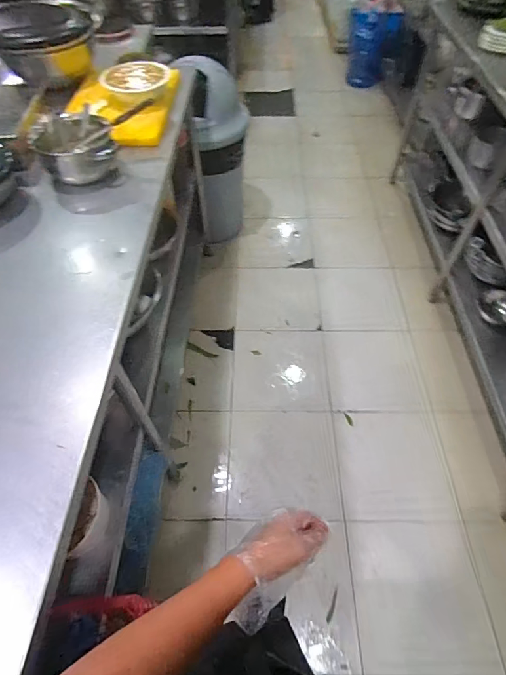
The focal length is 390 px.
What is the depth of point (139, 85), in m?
1.178
